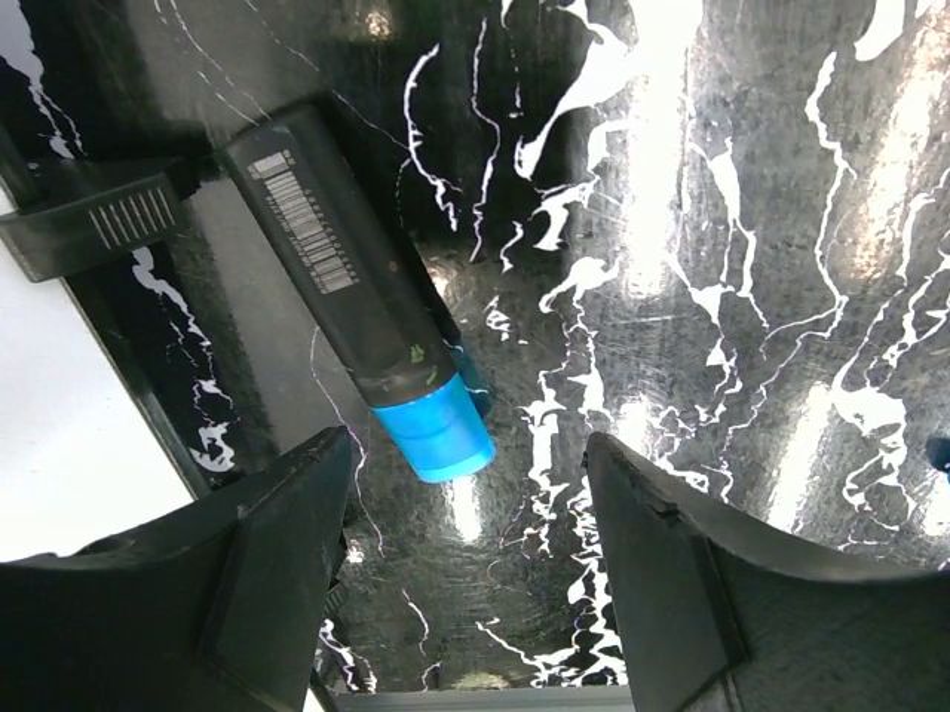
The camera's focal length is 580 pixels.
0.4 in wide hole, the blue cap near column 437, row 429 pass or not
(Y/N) N
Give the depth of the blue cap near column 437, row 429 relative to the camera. Roughly 6.3 in.
